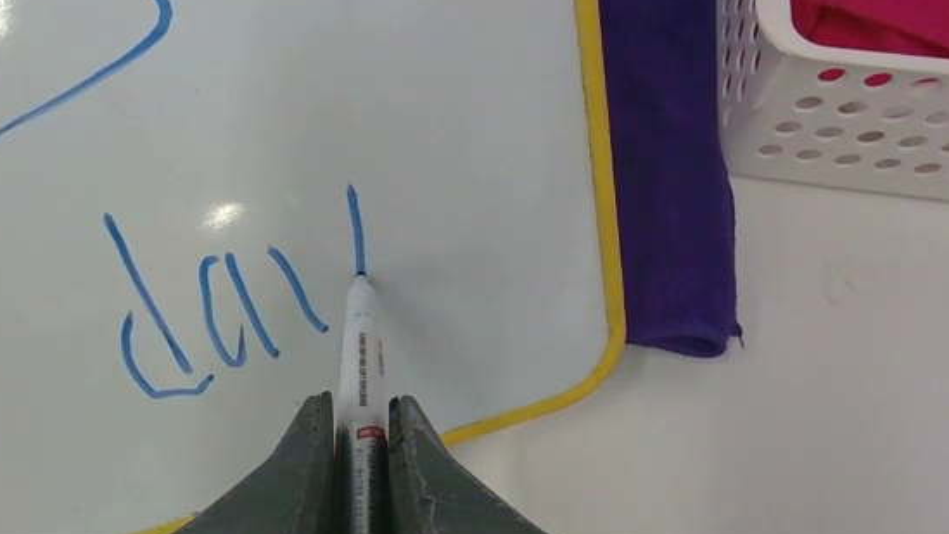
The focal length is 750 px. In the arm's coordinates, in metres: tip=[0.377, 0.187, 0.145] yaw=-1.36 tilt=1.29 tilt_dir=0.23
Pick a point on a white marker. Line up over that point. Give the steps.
White marker: at (360, 429)
Spot straight below the gripper: (363, 410)
Error right in the picture ~ 0.000 m
Error up in the picture ~ -0.009 m
Picture right, in the arm's axes = (cos(yaw), sin(yaw)) = (cos(-1.36), sin(-1.36)) = (0.209, -0.978)
Picture up, in the arm's axes = (-sin(yaw), cos(yaw)) = (0.978, 0.209)
Move = error right * picture right + error up * picture up = 0.000 * (0.209, -0.978) + (-0.009) * (0.978, 0.209) = (-0.009, -0.002) m
Target = tip + move = (0.377, 0.187) + (-0.009, -0.002) = (0.368, 0.185) m
Distance to move = sqrt((-0.009)**2 + (-0.002)**2) = 0.009 m
Lined up before moving (within 0.02 m)? 0.009 < 0.02, so yes
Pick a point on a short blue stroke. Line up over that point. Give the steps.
Short blue stroke: at (355, 227)
Spot straight below the gripper: (363, 410)
Error right in the picture ~ -0.005 m
Error up in the picture ~ 0.066 m
Picture right, in the arm's axes = (cos(yaw), sin(yaw)) = (cos(-1.36), sin(-1.36)) = (0.209, -0.978)
Picture up, in the arm's axes = (-sin(yaw), cos(yaw)) = (0.978, 0.209)
Move = error right * picture right + error up * picture up = -0.005 * (0.209, -0.978) + 0.066 * (0.978, 0.209) = (0.064, 0.019) m
Target = tip + move = (0.377, 0.187) + (0.064, 0.019) = (0.441, 0.206) m
Distance to move = sqrt(0.064**2 + 0.019**2) = 0.067 m
Lined up before moving (within 0.02 m)? 0.067 >= 0.02, so no
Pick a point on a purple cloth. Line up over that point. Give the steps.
Purple cloth: at (664, 135)
Spot straight below the gripper: (363, 410)
Error right in the picture ~ 0.116 m
Error up in the picture ~ 0.151 m
Picture right, in the arm's axes = (cos(yaw), sin(yaw)) = (cos(-1.36), sin(-1.36)) = (0.209, -0.978)
Picture up, in the arm's axes = (-sin(yaw), cos(yaw)) = (0.978, 0.209)
Move = error right * picture right + error up * picture up = 0.116 * (0.209, -0.978) + 0.151 * (0.978, 0.209) = (0.172, -0.082) m
Target = tip + move = (0.377, 0.187) + (0.172, -0.082) = (0.549, 0.105) m
Distance to move = sqrt(0.172**2 + (-0.082)**2) = 0.191 m
Lined up before moving (within 0.02 m)? 0.191 >= 0.02, so no
